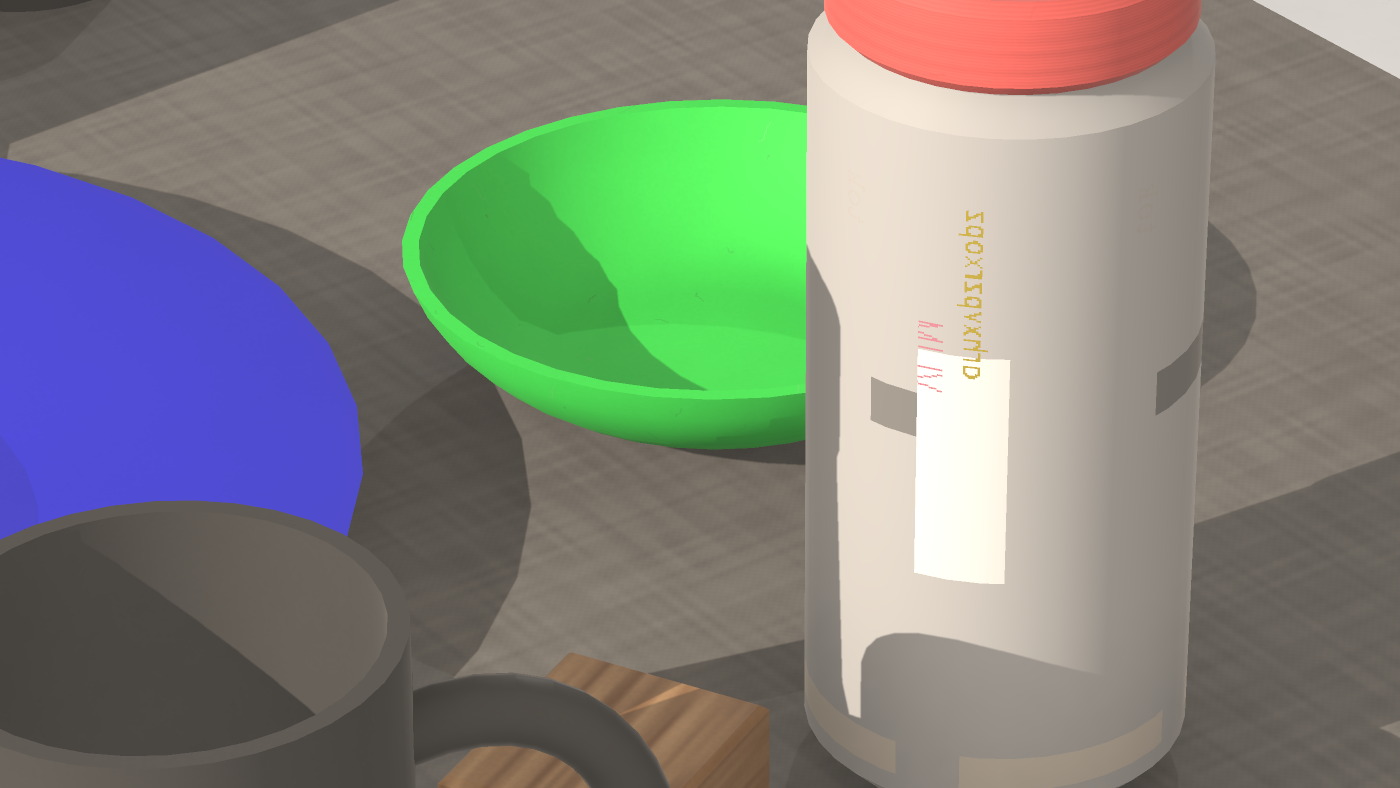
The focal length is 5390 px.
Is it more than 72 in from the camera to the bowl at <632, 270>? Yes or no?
no
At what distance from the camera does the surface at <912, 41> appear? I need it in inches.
about 30.8 in
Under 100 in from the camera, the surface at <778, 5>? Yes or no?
yes
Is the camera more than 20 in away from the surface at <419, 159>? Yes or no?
yes
